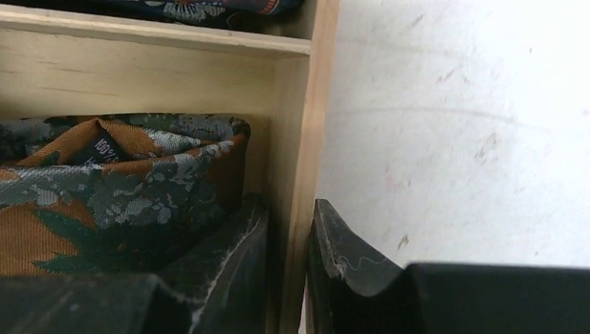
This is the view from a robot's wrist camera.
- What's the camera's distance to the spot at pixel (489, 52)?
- 17.0 centimetres
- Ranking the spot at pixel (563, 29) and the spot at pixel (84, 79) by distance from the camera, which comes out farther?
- The spot at pixel (563, 29)
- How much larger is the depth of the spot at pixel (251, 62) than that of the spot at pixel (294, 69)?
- 2.4 centimetres
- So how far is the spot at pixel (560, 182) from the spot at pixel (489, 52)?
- 7.5 centimetres
